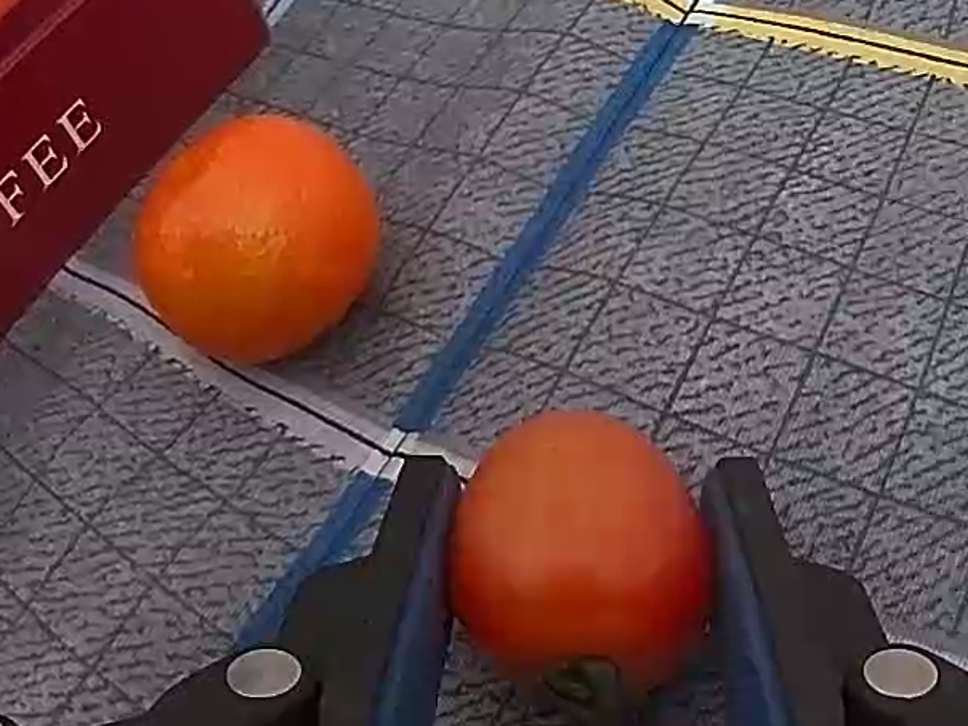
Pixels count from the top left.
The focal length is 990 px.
Q1. After a left-right flip of the image, is the red tomato at [584, 556] to the left or right of the orange at [254, 231]?
A1. left

Q2. Using the usual image convention with the origin at the top-left corner, which has a greater row index: the red tomato at [584, 556] or the orange at [254, 231]?
A2. the red tomato

